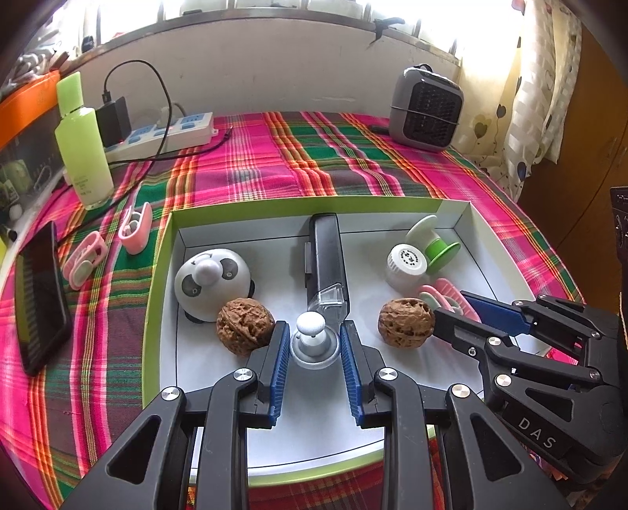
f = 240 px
### Next: the point at (186, 114) or the point at (258, 339), which is closer to the camera?
point at (258, 339)

### Give me the range from the camera to the point at (385, 144). I need it in cm.
32.0

### Hey, which is nearer the camera, the point at (207, 218) or the point at (196, 186)?
point at (207, 218)

### From the point at (196, 186), how far is the point at (254, 410) (cm)?
20.5

